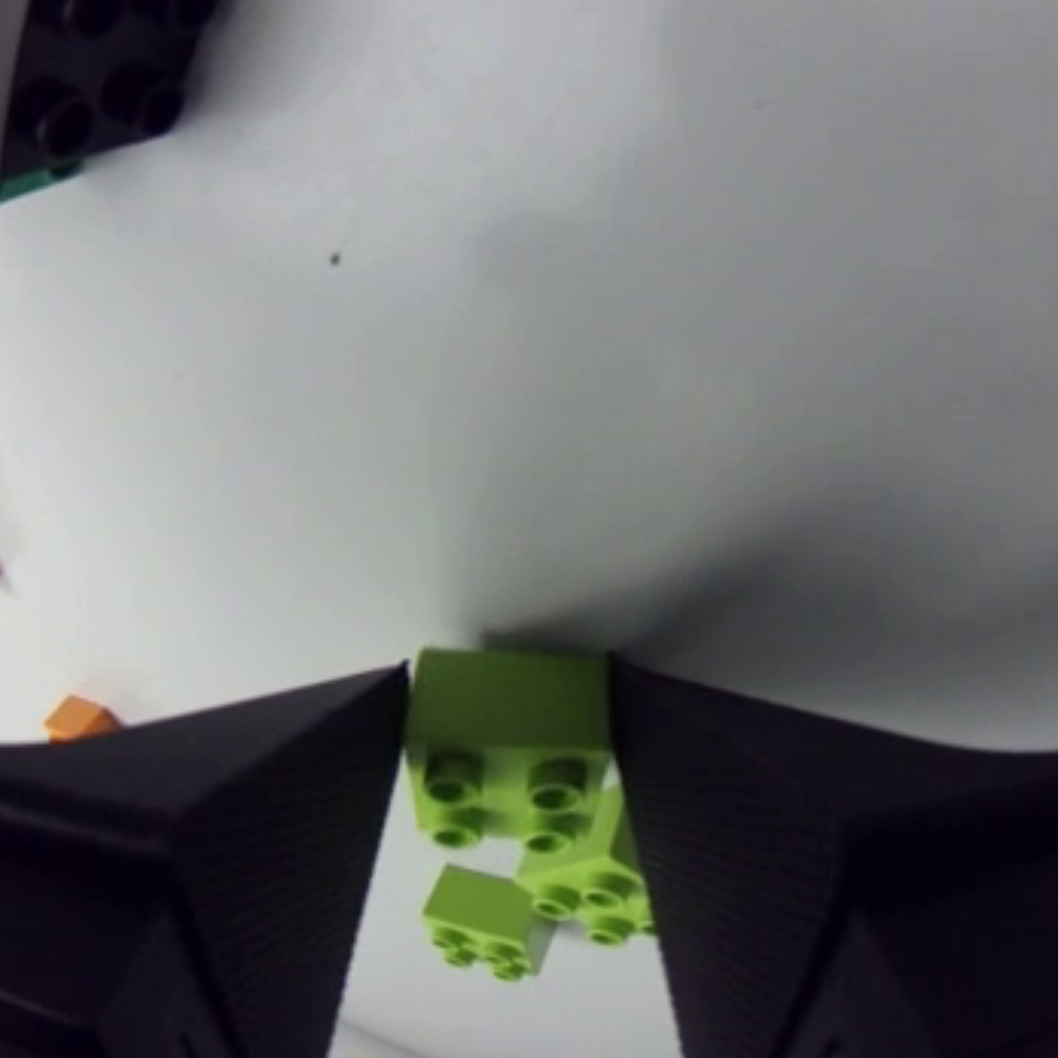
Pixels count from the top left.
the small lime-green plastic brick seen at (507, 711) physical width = 28 mm
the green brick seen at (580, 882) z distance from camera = 122 mm
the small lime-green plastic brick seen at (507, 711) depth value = 95 mm
